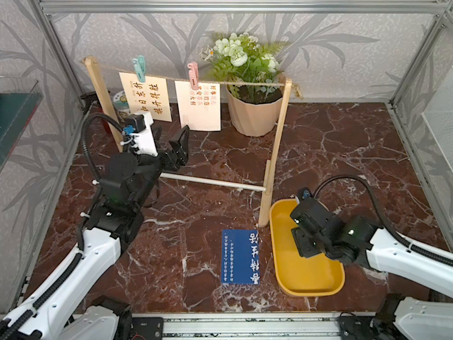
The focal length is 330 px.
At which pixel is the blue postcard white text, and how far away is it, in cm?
(240, 248), 87.9 cm
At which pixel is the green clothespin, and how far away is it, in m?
(140, 66), 0.649 m
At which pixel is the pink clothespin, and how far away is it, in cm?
(194, 72), 63.6 cm
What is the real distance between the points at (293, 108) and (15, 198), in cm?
91.1
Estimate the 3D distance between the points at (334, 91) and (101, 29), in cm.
85.4
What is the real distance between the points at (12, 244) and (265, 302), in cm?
67.9
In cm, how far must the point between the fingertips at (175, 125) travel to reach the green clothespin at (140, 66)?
16.2
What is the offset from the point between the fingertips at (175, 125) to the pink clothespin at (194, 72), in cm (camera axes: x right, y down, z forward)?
5.4, -10.2, -11.2
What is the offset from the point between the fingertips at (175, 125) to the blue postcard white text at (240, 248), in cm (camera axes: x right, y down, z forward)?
15.5, 32.8, 13.1
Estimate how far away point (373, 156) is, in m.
1.079
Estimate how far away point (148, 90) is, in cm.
71.4
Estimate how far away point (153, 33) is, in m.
1.052
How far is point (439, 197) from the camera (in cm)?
102.8
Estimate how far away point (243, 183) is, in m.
1.008
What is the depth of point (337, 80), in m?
1.211
